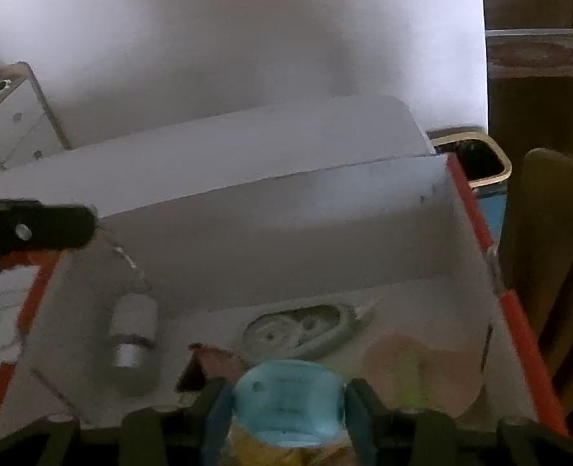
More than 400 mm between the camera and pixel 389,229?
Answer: Nope.
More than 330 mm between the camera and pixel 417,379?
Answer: Nope.
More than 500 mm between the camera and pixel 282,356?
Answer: Nope.
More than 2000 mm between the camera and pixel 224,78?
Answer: Nope.
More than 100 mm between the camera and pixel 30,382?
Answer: Yep.
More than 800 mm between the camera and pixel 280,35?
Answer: Yep.
